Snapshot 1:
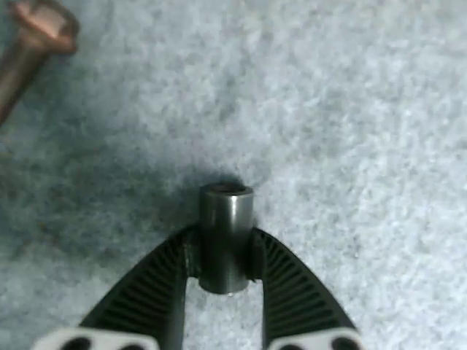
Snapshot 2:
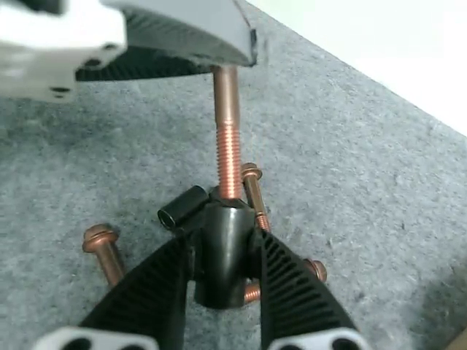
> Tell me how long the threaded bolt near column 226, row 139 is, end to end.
From one end to the other, the threaded bolt near column 226, row 139 is roughly 49 mm.
